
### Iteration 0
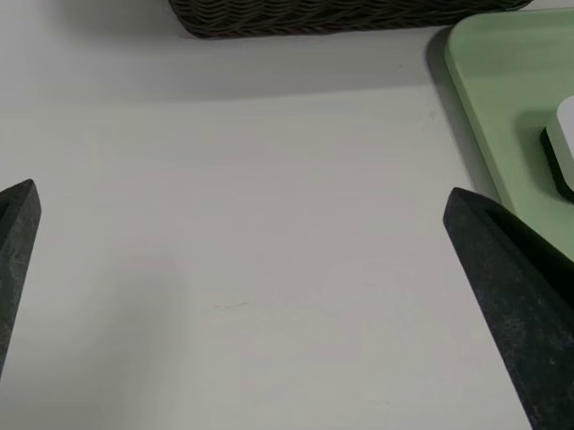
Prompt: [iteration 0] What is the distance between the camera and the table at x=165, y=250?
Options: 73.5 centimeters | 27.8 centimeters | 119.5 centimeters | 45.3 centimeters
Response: 27.8 centimeters


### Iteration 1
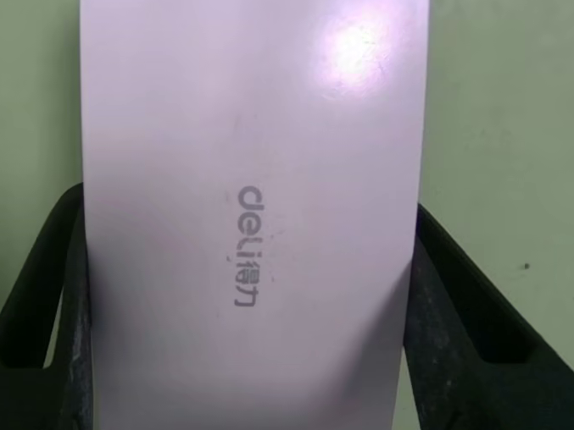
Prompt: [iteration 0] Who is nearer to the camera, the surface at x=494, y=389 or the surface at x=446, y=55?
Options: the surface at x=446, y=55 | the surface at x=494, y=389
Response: the surface at x=494, y=389


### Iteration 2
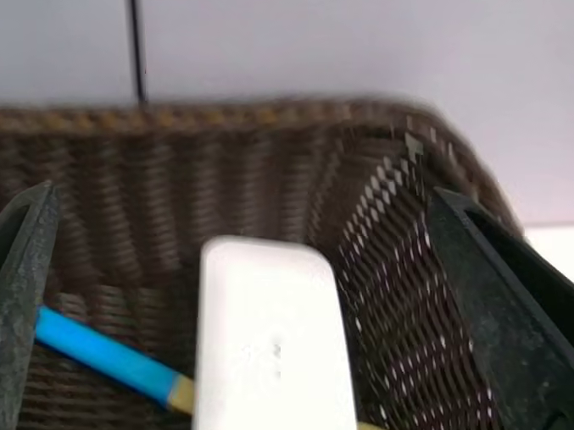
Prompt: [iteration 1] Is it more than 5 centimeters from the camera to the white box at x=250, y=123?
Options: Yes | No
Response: Yes

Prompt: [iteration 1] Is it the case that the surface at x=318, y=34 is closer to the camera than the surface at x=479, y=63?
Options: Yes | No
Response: Yes

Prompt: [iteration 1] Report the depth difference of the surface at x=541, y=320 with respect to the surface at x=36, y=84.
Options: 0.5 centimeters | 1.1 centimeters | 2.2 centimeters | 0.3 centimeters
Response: 2.2 centimeters

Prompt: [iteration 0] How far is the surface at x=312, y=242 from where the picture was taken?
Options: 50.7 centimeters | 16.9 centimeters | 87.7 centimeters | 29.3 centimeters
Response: 29.3 centimeters

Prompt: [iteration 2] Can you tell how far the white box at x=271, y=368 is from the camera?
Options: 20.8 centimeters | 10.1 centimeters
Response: 20.8 centimeters

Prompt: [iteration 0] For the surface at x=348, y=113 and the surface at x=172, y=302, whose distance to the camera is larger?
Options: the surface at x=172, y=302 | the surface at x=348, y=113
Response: the surface at x=348, y=113

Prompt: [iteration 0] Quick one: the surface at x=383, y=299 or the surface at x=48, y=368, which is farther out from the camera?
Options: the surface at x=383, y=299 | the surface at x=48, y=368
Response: the surface at x=383, y=299

